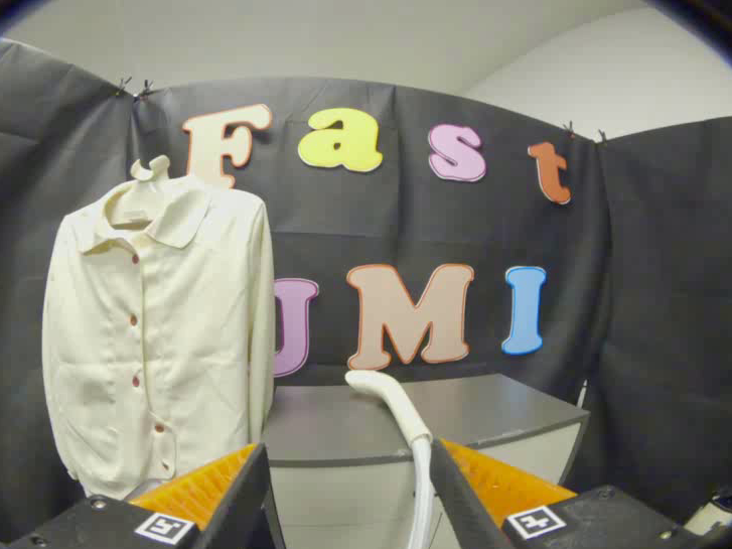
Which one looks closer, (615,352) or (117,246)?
(117,246)

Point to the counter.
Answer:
[490,412]

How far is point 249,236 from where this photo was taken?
0.449 meters

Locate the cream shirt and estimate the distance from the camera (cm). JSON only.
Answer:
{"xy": [159, 337], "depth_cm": 37.4}

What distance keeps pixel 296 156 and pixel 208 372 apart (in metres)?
0.673

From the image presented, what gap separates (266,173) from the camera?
0.797 m

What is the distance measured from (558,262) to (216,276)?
962mm

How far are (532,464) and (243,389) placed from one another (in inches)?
17.41

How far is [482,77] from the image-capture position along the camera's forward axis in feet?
5.057

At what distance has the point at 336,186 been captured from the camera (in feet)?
2.701

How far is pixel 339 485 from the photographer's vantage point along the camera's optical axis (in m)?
0.313

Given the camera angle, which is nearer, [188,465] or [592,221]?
[188,465]

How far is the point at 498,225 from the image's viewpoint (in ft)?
2.906

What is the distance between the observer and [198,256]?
0.410 metres

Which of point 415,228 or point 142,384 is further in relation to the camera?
point 415,228

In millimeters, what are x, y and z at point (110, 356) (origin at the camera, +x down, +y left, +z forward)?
(124, 370, 344)

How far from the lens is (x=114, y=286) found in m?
0.369

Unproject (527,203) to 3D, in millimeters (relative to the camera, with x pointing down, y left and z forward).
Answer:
(-265, -504, 912)

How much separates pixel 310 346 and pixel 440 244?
1.485 feet
